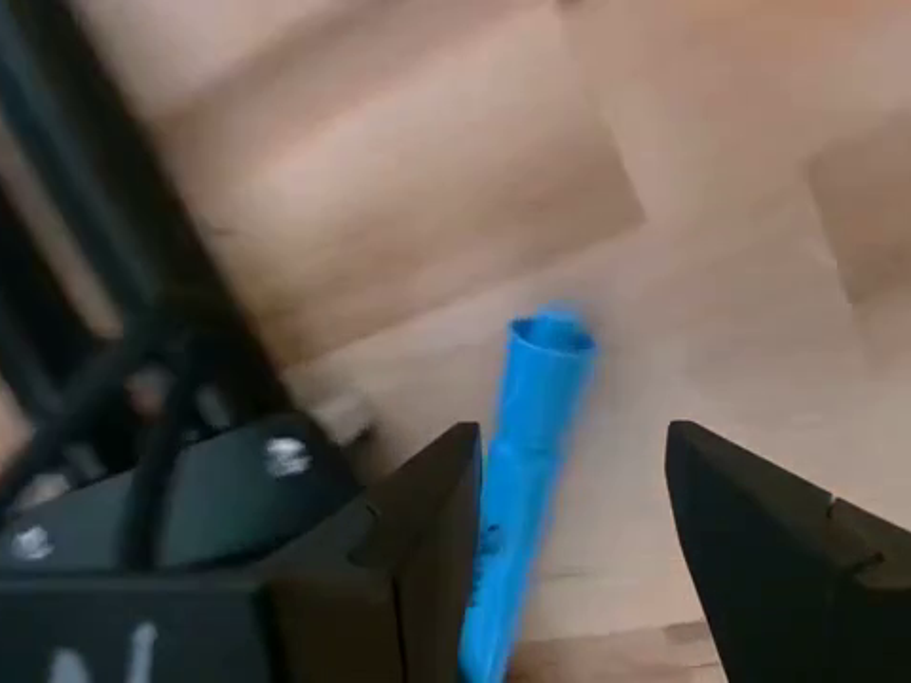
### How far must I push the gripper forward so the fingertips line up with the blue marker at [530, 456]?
1.6 cm

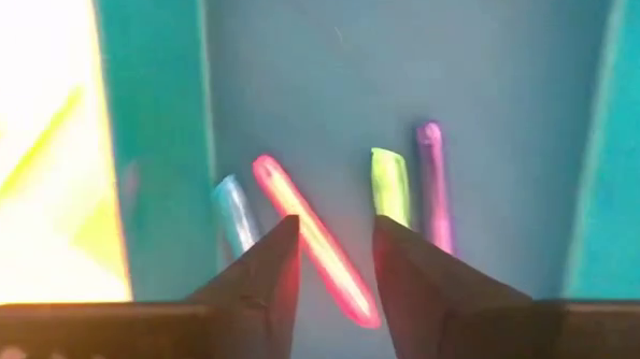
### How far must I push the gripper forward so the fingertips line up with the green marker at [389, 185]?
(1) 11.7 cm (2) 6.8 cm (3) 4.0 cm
(3)

